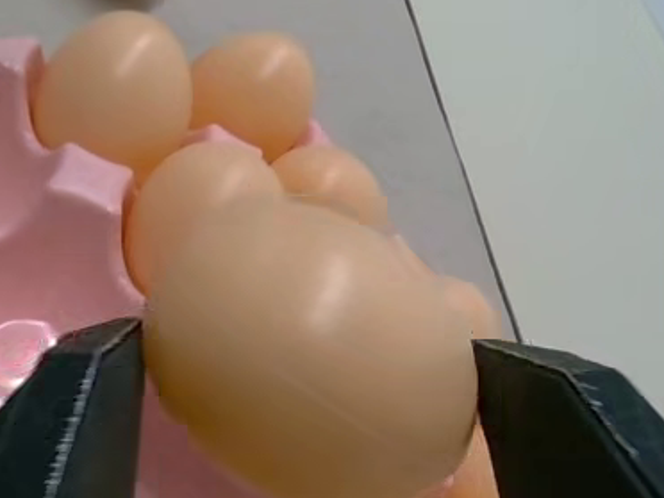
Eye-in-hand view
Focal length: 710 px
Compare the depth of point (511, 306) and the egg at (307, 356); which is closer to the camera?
egg at (307, 356)
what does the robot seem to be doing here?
picking or placing an egg
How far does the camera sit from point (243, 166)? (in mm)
166
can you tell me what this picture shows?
a close-up of a light brown egg between two dark gripper fingers, with more eggs in a pink tray behind it on a pale surface.
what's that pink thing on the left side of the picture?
it's a pink tray with molded cups.
